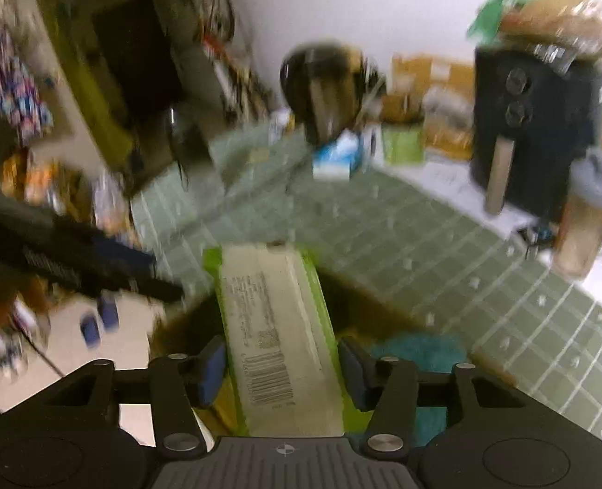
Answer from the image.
Question: In this picture, how far from the camera is the spot at pixel (x=509, y=254), in inches? Use a full sentence.
Answer: The range from the camera to the spot at pixel (x=509, y=254) is 18.4 in.

Question: What's the distance to the white printed label at (x=280, y=346) from the camera position, in inches? Use a full sentence.
Answer: The distance from the camera to the white printed label at (x=280, y=346) is 5.2 in.

Question: I need to know which is nearer the camera, the open brown cardboard box at (x=387, y=309) or the spot at pixel (x=582, y=281). Use a full sentence.
Answer: Of the open brown cardboard box at (x=387, y=309) and the spot at pixel (x=582, y=281), the one in front from the camera's view is the open brown cardboard box at (x=387, y=309).

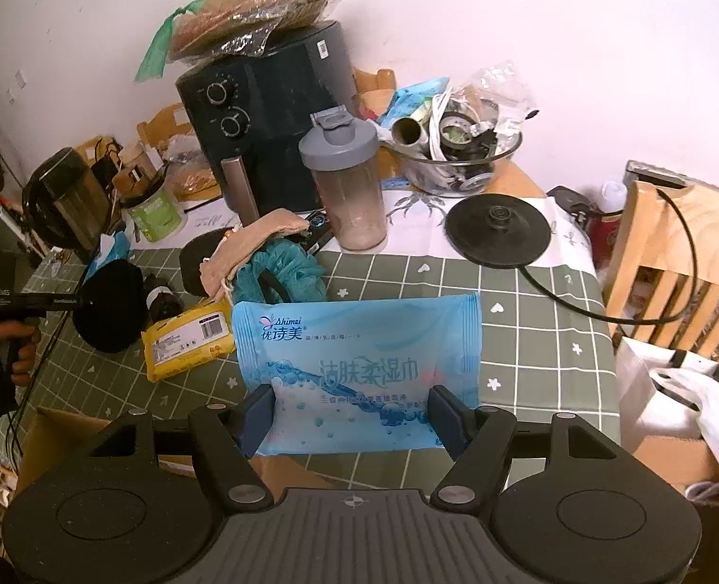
Question: In this picture, how far from the camera is the cardboard box at (x=67, y=433), in inches? Use a full sentence.
Answer: The range from the camera to the cardboard box at (x=67, y=433) is 8.9 in.

Question: What's the distance to the beanie at (x=112, y=304) from the camera position, in inches? Use a full sentence.
Answer: The distance from the camera to the beanie at (x=112, y=304) is 16.4 in.

Question: I need to know which is nearer the camera, the teal scrunchie at (x=286, y=271) or the spot at pixel (x=464, y=412). Use a full sentence.
Answer: Of the teal scrunchie at (x=286, y=271) and the spot at pixel (x=464, y=412), the one in front from the camera's view is the spot at pixel (x=464, y=412).

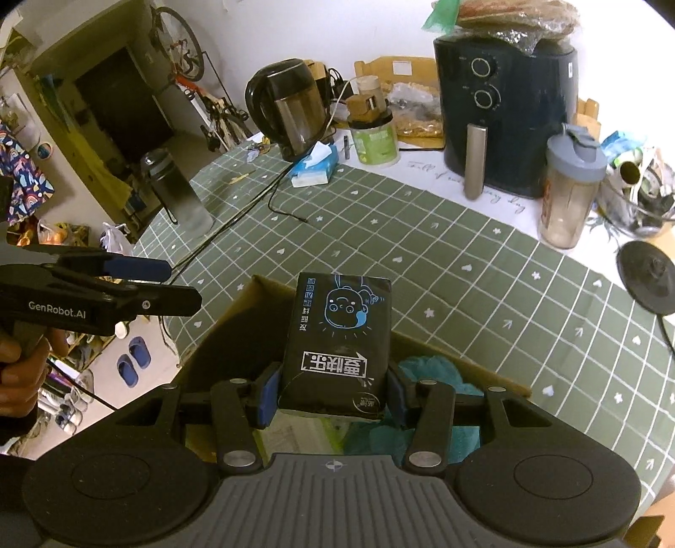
Question: In this picture, how far from the camera is the teal fuzzy cloth at (x=435, y=371), in inches? Use a full sentence.
Answer: The range from the camera to the teal fuzzy cloth at (x=435, y=371) is 6.9 in.

Question: What's the distance to the black tissue pack at (x=340, y=342) from the camera position, in inches? Use a full sentence.
Answer: The distance from the camera to the black tissue pack at (x=340, y=342) is 5.4 in.

Question: I need to know which is nearer the camera, the dark bottle at (x=177, y=190) or the spot at pixel (x=191, y=162). Use a full sentence.
Answer: Of the dark bottle at (x=177, y=190) and the spot at pixel (x=191, y=162), the one in front from the camera's view is the dark bottle at (x=177, y=190).

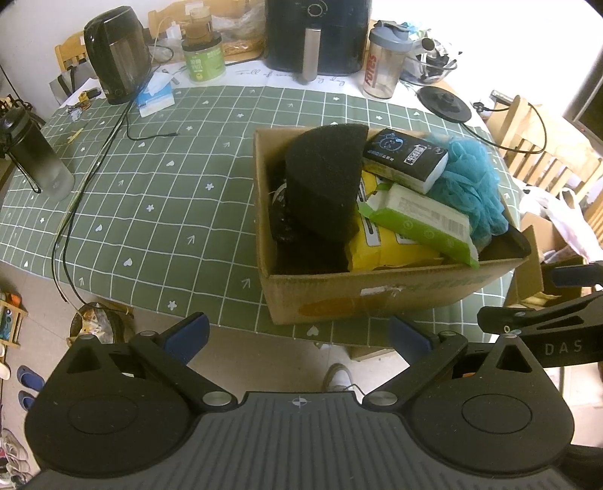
Question: In this picture, how far from the camera is the air fryer at (x=317, y=34), in inches? Use a full sentence.
Answer: The range from the camera to the air fryer at (x=317, y=34) is 17.2 in.

Question: What's the distance to the black foam sponge at (x=325, y=184) from the camera position, in inches? Use a full sentence.
Answer: The distance from the camera to the black foam sponge at (x=325, y=184) is 7.8 in.

Question: I need to know which is nearer the camera, the black kettle at (x=116, y=56) or the yellow pack at (x=384, y=253). Use a full sentence.
Answer: Of the black kettle at (x=116, y=56) and the yellow pack at (x=384, y=253), the one in front from the camera's view is the yellow pack.

